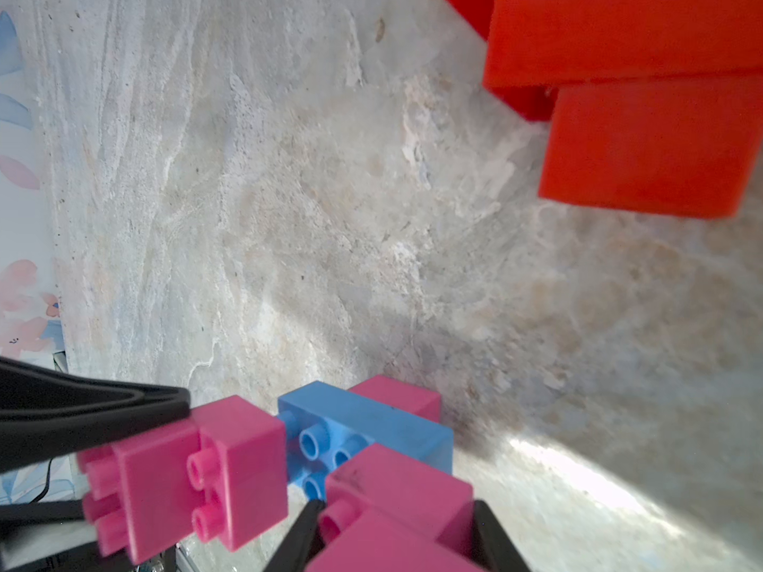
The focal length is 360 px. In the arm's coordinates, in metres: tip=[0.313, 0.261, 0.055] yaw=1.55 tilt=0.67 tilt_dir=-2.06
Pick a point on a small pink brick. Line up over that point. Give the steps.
Small pink brick: at (416, 400)
Spot straight below the gripper: (474, 448)
Offset right in the image ≈ -0.019 m
Offset up in the image ≈ 0.016 m
Image right, in the arm's axes = (cos(yaw), sin(yaw)) = (cos(1.55), sin(1.55)) = (0.021, 1.000)
Image up, in the arm's axes = (-sin(yaw), cos(yaw)) = (-1.000, 0.021)
Move = offset right × image right + offset up × image up = -0.019 × (0.021, 1.000) + 0.016 × (-1.000, 0.021) = (-0.016, -0.019) m
Target = tip + move = (0.313, 0.261) + (-0.016, -0.019) = (0.297, 0.242) m
Length of the move = √((-0.016)² + (-0.019)²) = 0.025 m
Lined up before moving (within 0.02 m)? 0.025 ≥ 0.02, so no
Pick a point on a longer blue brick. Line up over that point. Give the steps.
Longer blue brick: at (331, 419)
Spot straight below the gripper: (474, 448)
Offset right in the image ≈ -0.032 m
Offset up in the image ≈ 0.016 m
Image right, in the arm's axes = (cos(yaw), sin(yaw)) = (cos(1.55), sin(1.55)) = (0.021, 1.000)
Image up, in the arm's axes = (-sin(yaw), cos(yaw)) = (-1.000, 0.021)
Move = offset right × image right + offset up × image up = -0.032 × (0.021, 1.000) + 0.016 × (-1.000, 0.021) = (-0.017, -0.032) m
Target = tip + move = (0.313, 0.261) + (-0.017, -0.032) = (0.296, 0.229) m
Length of the move = √((-0.017)² + (-0.032)²) = 0.036 m
Lined up before moving (within 0.02 m)? 0.036 ≥ 0.02, so no
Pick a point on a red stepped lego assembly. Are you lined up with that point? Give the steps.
Red stepped lego assembly: at (660, 81)
Spot straight below the gripper: (474, 448)
Offset right in the image ≈ 0.045 m
Offset up in the image ≈ 0.092 m
Image right, in the arm's axes = (cos(yaw), sin(yaw)) = (cos(1.55), sin(1.55)) = (0.021, 1.000)
Image up, in the arm's axes = (-sin(yaw), cos(yaw)) = (-1.000, 0.021)
Move = offset right × image right + offset up × image up = 0.045 × (0.021, 1.000) + 0.092 × (-1.000, 0.021) = (-0.091, 0.047) m
Target = tip + move = (0.313, 0.261) + (-0.091, 0.047) = (0.222, 0.308) m
Length of the move = √((-0.091)² + 0.047²) = 0.102 m
Lined up (within 0.02 m)? 0.102 ≥ 0.02, so no
